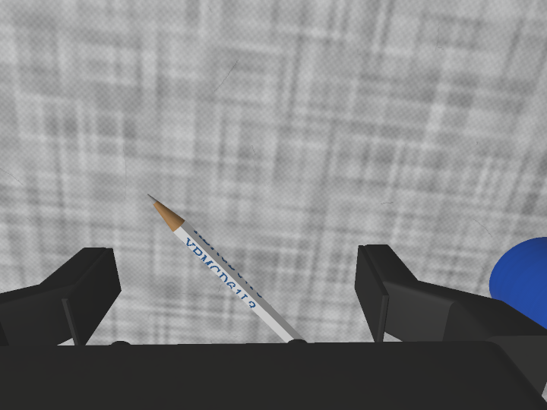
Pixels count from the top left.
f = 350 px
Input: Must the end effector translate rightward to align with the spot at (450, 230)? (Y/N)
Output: Y.
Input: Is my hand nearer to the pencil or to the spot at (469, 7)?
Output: The pencil.
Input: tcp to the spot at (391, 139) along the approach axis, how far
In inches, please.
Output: Roughly 0.8 inches.
